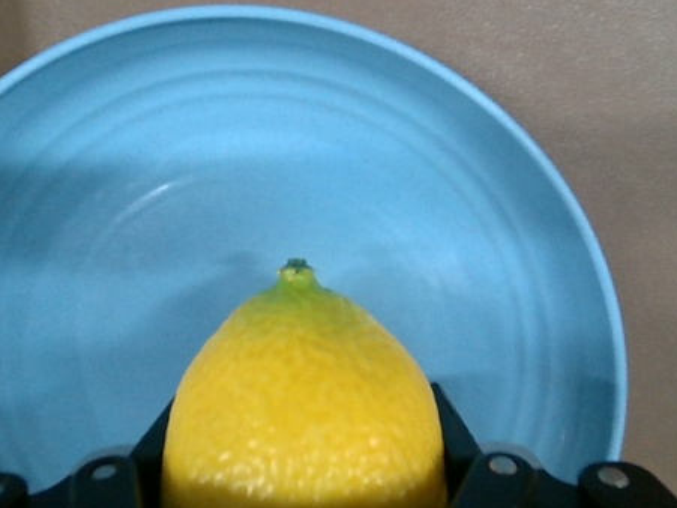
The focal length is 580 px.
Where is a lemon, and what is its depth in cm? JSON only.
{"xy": [303, 441], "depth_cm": 10.5}
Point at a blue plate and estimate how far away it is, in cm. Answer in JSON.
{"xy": [129, 185], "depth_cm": 15.8}
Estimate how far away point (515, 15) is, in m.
0.16
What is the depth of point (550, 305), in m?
0.15
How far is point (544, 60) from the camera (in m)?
0.16
